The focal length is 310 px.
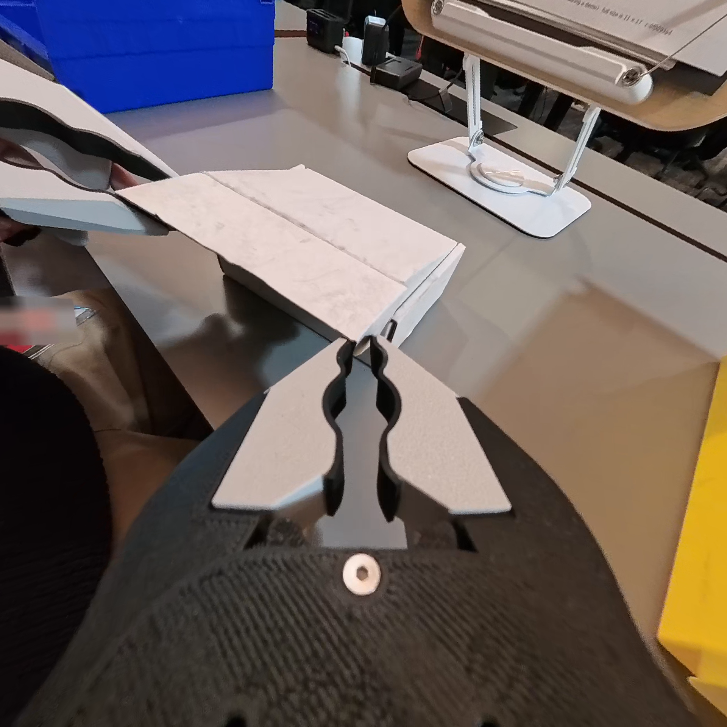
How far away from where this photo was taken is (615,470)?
0.663 ft

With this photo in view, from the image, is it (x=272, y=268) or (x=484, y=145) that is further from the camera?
(x=484, y=145)

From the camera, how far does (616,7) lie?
0.760 feet

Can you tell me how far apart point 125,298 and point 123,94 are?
1.087 ft

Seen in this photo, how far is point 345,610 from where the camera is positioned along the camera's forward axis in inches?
1.80

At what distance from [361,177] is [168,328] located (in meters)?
0.293

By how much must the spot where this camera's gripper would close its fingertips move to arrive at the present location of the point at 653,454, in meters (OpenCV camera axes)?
(0.203, 0.078, 0.061)

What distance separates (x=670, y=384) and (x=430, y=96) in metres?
0.620

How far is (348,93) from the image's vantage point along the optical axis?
1.746ft

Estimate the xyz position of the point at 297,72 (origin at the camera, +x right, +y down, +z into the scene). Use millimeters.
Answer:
(-118, -523, 549)

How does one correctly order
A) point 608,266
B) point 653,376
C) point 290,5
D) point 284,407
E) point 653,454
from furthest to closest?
1. point 290,5
2. point 608,266
3. point 653,376
4. point 653,454
5. point 284,407

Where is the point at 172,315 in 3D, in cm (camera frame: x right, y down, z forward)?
(-13.8, -3.4, 22.0)

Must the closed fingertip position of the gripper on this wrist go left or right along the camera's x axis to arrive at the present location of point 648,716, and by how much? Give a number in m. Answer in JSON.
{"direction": "right", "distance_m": 0.035}

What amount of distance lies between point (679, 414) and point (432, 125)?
1.732 feet

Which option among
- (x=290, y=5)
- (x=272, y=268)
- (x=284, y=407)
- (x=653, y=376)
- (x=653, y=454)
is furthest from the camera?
(x=290, y=5)

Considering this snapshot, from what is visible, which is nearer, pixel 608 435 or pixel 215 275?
pixel 608 435

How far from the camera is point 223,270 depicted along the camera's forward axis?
0.821 ft

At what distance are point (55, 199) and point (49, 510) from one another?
16.9cm

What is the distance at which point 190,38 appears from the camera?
374 millimetres

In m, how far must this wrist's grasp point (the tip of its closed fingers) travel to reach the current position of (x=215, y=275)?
0.164

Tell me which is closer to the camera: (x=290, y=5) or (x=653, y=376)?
(x=653, y=376)

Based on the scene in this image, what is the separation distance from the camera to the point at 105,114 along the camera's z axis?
0.367m

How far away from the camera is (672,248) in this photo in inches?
15.24

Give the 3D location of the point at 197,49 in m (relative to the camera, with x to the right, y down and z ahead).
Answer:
(-0.211, -0.399, 0.388)

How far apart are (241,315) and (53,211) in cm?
10.7

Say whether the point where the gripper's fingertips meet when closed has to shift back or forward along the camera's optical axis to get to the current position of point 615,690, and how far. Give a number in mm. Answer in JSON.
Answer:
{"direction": "back", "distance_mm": 114}

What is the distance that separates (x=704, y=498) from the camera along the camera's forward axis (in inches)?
7.28
